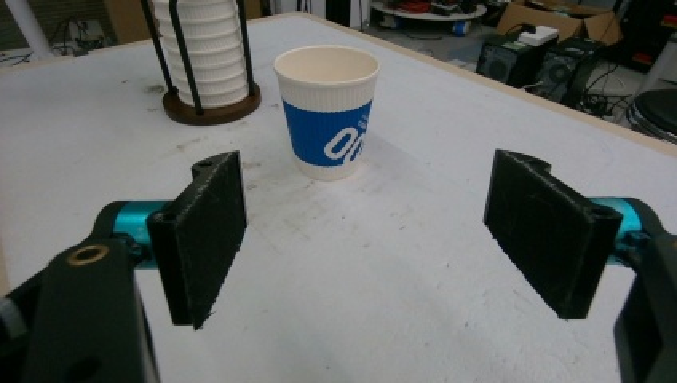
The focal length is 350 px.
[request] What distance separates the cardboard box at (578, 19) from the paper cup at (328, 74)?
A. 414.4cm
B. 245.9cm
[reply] B.
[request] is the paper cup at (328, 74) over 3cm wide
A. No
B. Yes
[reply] B.
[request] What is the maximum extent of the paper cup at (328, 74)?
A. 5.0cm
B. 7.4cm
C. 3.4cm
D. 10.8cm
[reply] D.
